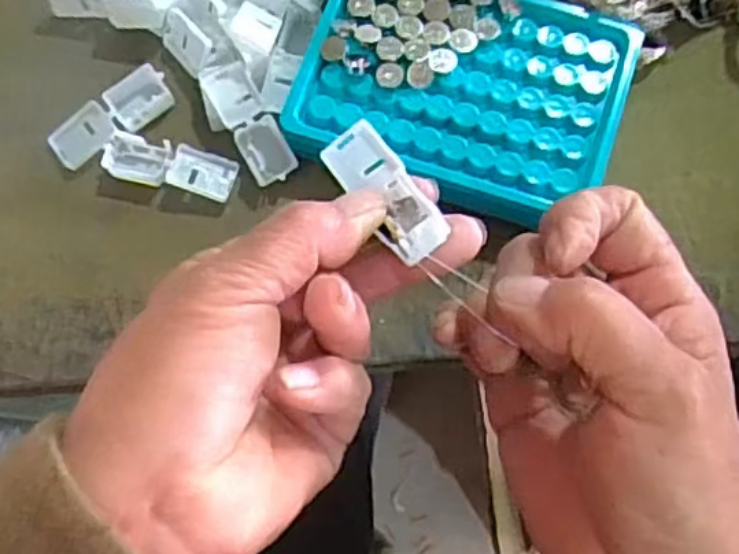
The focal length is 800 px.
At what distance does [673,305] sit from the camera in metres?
0.240

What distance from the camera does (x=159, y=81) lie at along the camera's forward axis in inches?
13.57

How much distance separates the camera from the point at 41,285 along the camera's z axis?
0.327 meters

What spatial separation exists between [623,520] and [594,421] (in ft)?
0.087

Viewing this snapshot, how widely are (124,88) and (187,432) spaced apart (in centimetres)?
19.5

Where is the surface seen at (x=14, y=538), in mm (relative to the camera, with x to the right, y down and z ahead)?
(-83, 61, 186)

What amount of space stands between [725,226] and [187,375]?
0.240m

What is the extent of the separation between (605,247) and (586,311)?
0.042 m

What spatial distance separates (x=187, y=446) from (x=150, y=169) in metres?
0.173

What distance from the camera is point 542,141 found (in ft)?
1.078

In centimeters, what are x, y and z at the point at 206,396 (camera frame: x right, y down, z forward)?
(-4.1, 3.0, 20.3)

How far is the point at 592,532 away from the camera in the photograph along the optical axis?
22.9cm

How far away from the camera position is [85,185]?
0.340m

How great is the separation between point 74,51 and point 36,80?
0.070 feet

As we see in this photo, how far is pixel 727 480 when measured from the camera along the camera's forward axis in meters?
0.212

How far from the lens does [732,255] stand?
0.332 meters

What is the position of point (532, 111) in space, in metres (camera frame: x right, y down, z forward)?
(0.067, -0.068, 0.332)

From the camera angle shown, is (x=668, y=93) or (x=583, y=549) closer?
(x=583, y=549)

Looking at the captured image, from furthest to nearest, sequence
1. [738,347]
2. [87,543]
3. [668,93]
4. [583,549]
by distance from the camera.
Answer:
1. [668,93]
2. [738,347]
3. [583,549]
4. [87,543]

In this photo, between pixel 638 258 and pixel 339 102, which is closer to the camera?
pixel 638 258

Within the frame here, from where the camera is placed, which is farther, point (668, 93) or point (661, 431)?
point (668, 93)

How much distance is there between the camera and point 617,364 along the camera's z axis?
0.211 metres

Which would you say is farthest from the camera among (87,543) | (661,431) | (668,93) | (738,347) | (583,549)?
(668,93)
